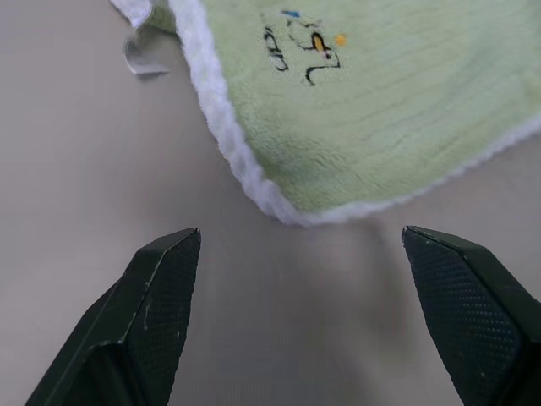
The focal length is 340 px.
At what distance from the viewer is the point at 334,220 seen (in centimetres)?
12.2

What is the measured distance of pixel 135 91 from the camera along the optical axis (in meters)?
0.128

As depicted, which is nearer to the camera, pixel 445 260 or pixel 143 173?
pixel 445 260

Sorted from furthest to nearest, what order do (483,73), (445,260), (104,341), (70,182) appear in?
(483,73) > (70,182) > (445,260) > (104,341)

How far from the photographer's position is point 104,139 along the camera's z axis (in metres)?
0.120

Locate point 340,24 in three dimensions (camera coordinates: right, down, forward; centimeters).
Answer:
(3.1, -7.9, 14.5)

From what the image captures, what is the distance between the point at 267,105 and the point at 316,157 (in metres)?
0.025

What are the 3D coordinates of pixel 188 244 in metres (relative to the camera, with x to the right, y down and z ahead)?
(-0.022, 0.011, 0.090)

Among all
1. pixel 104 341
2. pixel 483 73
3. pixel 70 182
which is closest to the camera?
pixel 104 341

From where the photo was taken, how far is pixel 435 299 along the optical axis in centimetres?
8.4

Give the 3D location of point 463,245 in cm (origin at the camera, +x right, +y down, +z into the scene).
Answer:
(4.6, 1.0, 7.8)

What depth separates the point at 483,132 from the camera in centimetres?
14.4

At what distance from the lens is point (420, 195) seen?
0.131 meters

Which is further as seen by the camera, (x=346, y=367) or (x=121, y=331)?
(x=346, y=367)

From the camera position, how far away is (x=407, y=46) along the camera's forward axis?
5.96 inches

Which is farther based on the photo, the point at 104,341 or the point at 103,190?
the point at 103,190

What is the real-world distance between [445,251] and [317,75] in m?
0.084

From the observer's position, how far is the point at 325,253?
0.395 ft

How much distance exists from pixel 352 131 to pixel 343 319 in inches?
2.72

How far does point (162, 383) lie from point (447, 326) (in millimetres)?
66

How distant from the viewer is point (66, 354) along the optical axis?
5.5 cm

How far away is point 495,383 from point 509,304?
15 millimetres

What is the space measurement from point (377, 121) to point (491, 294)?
8.5cm
